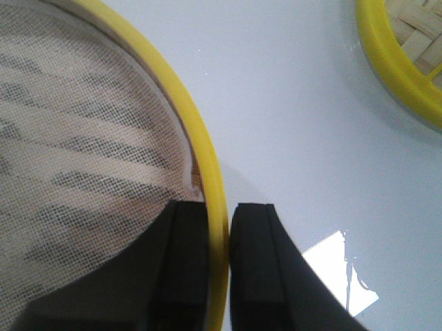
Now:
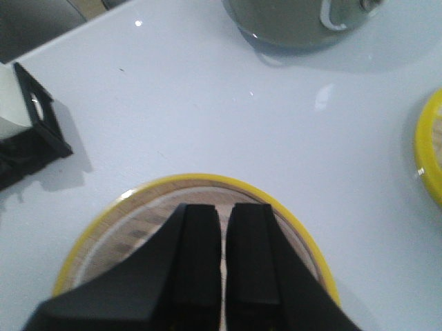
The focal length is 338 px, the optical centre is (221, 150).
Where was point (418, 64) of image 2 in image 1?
out of view
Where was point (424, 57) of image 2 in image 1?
out of view
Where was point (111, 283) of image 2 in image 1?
on the gripper
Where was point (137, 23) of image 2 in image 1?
out of view
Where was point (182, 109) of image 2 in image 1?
out of view
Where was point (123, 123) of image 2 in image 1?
out of view
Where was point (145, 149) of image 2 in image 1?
out of view
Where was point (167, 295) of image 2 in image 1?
on the gripper
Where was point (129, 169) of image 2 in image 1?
out of view
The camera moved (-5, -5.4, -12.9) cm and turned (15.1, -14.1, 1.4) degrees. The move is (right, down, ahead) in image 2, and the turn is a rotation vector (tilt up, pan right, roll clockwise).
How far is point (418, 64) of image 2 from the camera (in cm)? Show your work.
Same point in image 1: out of view, so can't triangulate
Depth by eye ~ 45.4 cm
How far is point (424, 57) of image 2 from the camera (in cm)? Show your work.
Same point in image 1: out of view, so can't triangulate
Depth by eye ~ 45.8 cm
